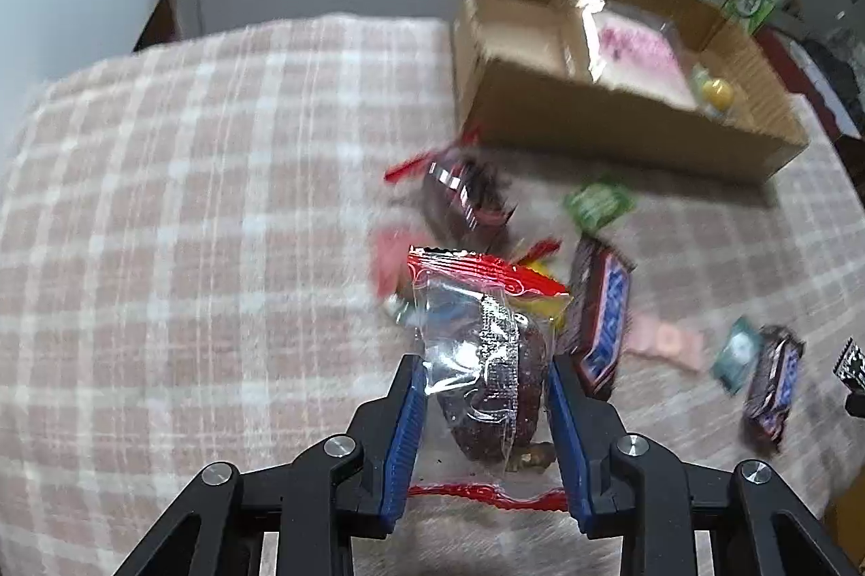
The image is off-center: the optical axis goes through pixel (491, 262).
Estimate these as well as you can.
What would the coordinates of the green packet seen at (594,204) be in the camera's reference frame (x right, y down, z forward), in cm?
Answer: (6.0, -3.1, 22.8)
